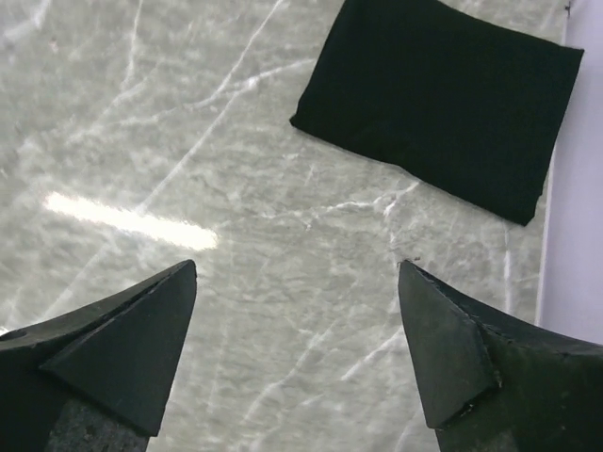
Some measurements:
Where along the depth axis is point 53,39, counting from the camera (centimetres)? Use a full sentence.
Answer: In camera coordinates, point 53,39 has a depth of 42.9 cm.
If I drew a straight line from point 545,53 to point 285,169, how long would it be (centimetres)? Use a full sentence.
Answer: The Euclidean distance from point 545,53 to point 285,169 measures 33.5 cm.
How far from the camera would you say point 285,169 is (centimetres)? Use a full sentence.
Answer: Along the camera's viewing axis, point 285,169 is 41.2 cm out.
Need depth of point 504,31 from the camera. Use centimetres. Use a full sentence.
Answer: The range from the camera to point 504,31 is 44.2 cm.
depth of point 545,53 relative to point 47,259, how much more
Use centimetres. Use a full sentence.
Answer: Behind point 47,259, at a greater camera distance, sits point 545,53, by 5.9 cm.
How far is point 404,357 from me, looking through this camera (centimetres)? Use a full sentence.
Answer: Relative to the camera, point 404,357 sits at a depth of 37.5 cm.
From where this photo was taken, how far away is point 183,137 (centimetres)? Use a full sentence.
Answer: The depth of point 183,137 is 41.2 cm.
